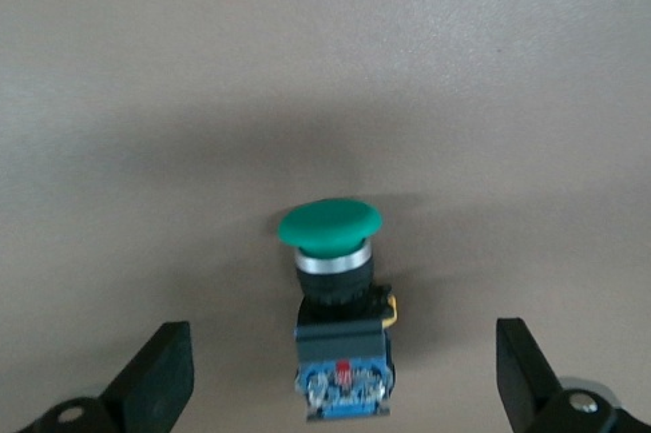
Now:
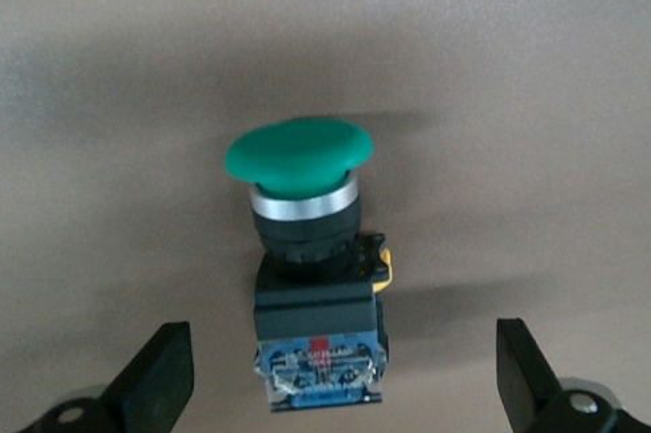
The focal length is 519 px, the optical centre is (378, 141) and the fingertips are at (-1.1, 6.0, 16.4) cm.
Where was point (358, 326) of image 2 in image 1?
[372, 353]
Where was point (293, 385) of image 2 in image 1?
[323, 400]
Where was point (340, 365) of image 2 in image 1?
[358, 383]
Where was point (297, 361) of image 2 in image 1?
[326, 380]
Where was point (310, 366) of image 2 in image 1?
[336, 384]
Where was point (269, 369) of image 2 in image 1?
[306, 386]
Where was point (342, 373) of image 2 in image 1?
[360, 390]
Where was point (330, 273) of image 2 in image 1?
[351, 313]
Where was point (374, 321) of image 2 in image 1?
[384, 349]
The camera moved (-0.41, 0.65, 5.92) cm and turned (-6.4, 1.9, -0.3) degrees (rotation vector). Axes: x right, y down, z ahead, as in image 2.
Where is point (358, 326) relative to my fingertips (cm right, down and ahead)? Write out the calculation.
In image 1: (372, 353)
Lens distortion: small
With the camera's turn undone = (372, 353) rotated by (6.4, -1.9, 0.3) degrees = (354, 288)
Shift in y = 288 - 326 = -38 px
Pixels from centre = 288 - 141 = 147 px
Depth = (focal length · move down - pixels from centre · move ahead) / shift = (519 · 0.65 - 147 · 5.92) / (-38) = (337.35 - 870.24) / (-38) = -532.89 / (-38) = 14.0 cm
Right of the camera = (x - centre x) · depth / focal length = (358 - 378) · 14.0 / 519 = -0.5 cm
Down from the camera = (y - centre y) · depth / focal length = (326 - 141) · 14.0 / 519 = 5.0 cm
Offset = (right, down, depth) - fingertips = (-0.5, 5.0, 14.0) - (-1.1, 6.0, 16.4) = (0.6, -1.0, -2.4) cm
If I closed now, would that point be between the fingertips? maybe
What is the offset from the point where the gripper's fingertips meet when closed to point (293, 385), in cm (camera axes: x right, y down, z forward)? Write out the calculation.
In image 1: (323, 400)
Lens distortion: small
With the camera's turn undone = (323, 400) rotated by (6.4, -1.9, 0.3) degrees = (307, 332)
Shift in y = 332 - 385 = -53 px
Pixels from centre = 332 - 141 = 191 px
Depth = (focal length · move down - pixels from centre · move ahead) / shift = (519 · 0.65 - 191 · 5.92) / (-53) = (337.35 - 1130.72) / (-53) = -793.37 / (-53) = 15.0 cm
Right of the camera = (x - centre x) · depth / focal length = (293 - 378) · 15.0 / 519 = -2.5 cm
Down from the camera = (y - centre y) · depth / focal length = (385 - 141) · 15.0 / 519 = 7.1 cm
Offset = (right, down, depth) - fingertips = (-2.5, 7.1, 15.0) - (-1.1, 6.0, 16.4) = (-1.4, 1.1, -1.4) cm
If I closed now, would that point be between the fingertips? yes
